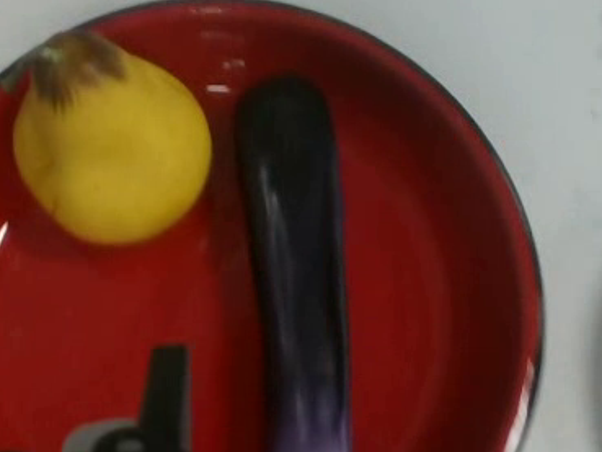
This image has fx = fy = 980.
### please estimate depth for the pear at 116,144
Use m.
0.356 meters.

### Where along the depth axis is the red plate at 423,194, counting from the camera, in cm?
39.7 centimeters.

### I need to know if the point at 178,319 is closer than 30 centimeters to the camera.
No.

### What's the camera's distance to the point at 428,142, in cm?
39.4 centimeters.

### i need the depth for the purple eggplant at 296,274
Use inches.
14.5 inches.

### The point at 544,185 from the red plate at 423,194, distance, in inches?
2.1 inches.

